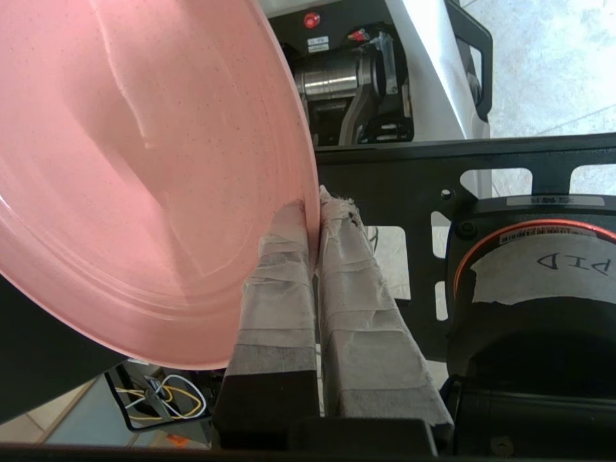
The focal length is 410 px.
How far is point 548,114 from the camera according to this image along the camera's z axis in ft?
3.128

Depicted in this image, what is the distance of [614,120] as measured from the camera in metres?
0.922

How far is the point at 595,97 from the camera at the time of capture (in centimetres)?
91.2

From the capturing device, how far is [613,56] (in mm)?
868

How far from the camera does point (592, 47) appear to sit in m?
0.871

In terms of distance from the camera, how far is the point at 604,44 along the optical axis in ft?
2.833

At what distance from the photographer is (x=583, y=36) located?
2.838ft

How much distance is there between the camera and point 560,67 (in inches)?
35.57
